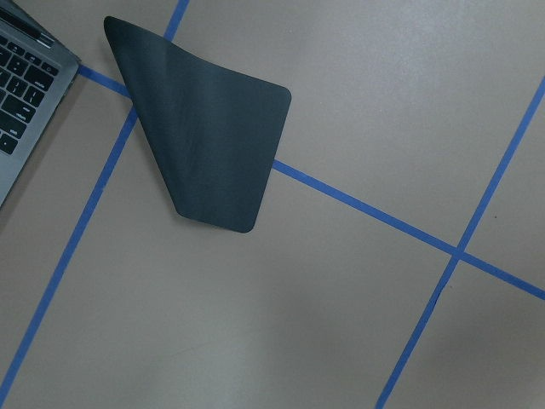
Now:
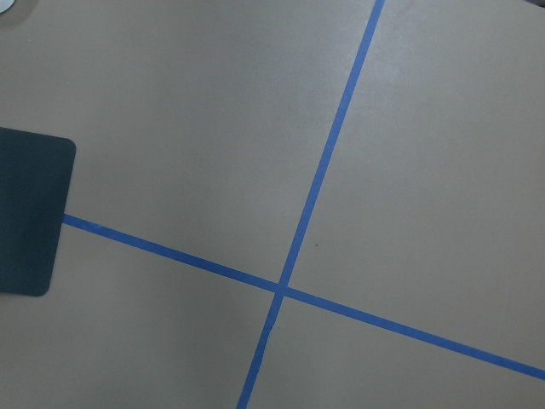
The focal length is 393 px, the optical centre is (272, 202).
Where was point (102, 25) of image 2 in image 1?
out of view
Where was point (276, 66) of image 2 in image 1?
[486, 41]
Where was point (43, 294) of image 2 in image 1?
[248, 231]
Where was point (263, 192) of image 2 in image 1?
[456, 162]
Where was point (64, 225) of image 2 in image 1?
[273, 170]
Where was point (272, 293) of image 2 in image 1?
[450, 255]
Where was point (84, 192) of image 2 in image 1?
[294, 142]
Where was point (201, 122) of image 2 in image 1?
[409, 87]
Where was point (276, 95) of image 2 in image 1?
[482, 70]
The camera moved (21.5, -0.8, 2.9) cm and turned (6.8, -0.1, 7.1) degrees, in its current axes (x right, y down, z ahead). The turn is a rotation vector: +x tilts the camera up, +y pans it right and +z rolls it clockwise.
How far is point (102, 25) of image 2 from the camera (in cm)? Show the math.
Same point in image 1: out of view, so can't triangulate
Depth by eye ≈ 41.9 cm
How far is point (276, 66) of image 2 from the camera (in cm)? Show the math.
Same point in image 1: (486, 41)
Lens distortion: small
With the camera's turn undone = (486, 41) rotated by (-6.8, 0.1, -7.1) degrees = (460, 69)
Parallax in x = 460 - 276 = 184 px
Pixels from centre = 460 - 272 = 188 px
Depth = (focal length × move right - pixels from centre × move ahead) / parallax = (393 × 21.5 - 188 × 2.9) / 184 = (8449.5 - 545.2) / 184 = 7904.3 / 184 = 43.0 cm
